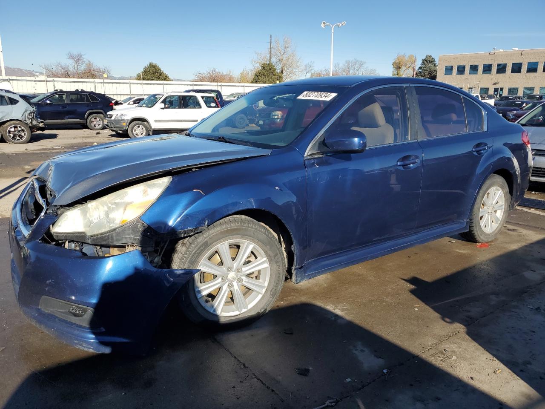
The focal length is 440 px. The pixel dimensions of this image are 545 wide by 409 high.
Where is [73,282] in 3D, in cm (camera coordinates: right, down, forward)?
(-112, 44, 245)

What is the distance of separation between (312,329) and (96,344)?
145cm

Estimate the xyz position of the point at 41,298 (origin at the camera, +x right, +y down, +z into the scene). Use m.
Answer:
(-1.34, 0.55, 2.54)

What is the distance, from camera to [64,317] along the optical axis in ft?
8.26

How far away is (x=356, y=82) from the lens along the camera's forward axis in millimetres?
3750

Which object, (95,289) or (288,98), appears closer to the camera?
(95,289)

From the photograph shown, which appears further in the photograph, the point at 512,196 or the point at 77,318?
the point at 512,196

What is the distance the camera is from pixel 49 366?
8.83ft

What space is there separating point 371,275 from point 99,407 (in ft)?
8.72

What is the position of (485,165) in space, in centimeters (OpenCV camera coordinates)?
(216, -39, 444)

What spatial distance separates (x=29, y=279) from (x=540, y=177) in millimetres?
7961

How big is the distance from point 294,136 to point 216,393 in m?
1.89

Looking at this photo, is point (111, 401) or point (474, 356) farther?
point (474, 356)

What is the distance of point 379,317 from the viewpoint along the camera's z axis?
334cm

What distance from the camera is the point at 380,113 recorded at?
3758mm

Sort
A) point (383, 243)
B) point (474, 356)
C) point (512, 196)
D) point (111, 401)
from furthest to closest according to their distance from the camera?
1. point (512, 196)
2. point (383, 243)
3. point (474, 356)
4. point (111, 401)

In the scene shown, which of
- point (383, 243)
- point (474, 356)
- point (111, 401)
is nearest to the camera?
point (111, 401)

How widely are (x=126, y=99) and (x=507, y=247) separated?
2550 cm

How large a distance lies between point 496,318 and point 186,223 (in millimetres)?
2472

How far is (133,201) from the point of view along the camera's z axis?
2645mm

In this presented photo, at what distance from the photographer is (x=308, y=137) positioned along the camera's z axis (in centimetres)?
329

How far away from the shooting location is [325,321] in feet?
10.7

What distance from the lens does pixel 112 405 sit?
235 cm
